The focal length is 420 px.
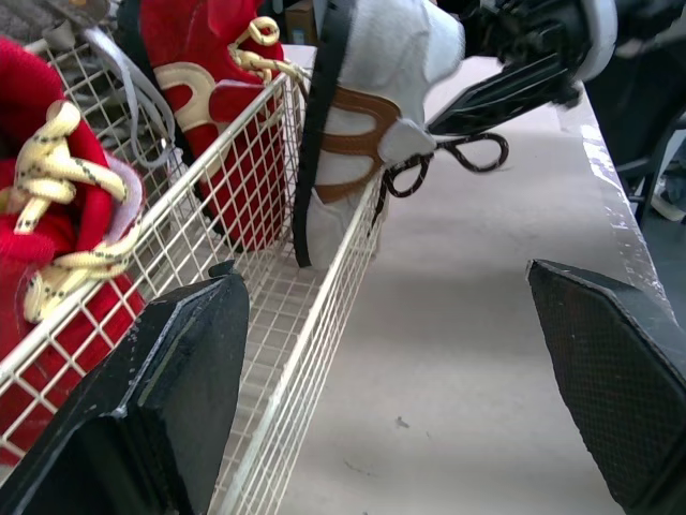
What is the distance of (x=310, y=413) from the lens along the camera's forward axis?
0.241 metres

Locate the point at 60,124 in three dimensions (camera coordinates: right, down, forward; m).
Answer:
(-0.083, -0.038, 0.120)

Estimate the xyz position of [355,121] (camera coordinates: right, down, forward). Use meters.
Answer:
(0.004, -0.063, 0.197)

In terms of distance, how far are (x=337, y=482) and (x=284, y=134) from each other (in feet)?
0.682

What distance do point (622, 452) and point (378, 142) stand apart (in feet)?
0.540

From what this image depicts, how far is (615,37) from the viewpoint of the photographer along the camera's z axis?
212mm

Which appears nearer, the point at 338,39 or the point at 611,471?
the point at 611,471

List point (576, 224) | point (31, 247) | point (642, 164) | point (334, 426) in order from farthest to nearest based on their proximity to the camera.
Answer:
point (642, 164)
point (576, 224)
point (334, 426)
point (31, 247)

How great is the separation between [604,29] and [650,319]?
199 millimetres

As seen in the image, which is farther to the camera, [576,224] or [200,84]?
[576,224]

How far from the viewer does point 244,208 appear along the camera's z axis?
276 millimetres

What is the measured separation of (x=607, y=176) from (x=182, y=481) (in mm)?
460

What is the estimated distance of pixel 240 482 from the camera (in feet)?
0.369

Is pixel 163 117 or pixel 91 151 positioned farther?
pixel 163 117

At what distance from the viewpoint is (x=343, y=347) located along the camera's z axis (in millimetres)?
275

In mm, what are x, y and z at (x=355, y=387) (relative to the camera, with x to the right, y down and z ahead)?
(5, 80, 254)

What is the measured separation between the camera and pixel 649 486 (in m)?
0.062

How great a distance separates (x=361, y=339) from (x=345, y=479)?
8.7cm

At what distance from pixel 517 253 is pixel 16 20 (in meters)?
0.331

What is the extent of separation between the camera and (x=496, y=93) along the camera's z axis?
213mm

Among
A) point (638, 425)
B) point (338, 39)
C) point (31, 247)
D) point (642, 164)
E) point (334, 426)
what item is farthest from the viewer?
point (642, 164)

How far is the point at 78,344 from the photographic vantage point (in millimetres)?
133

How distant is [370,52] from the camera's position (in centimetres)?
17.4
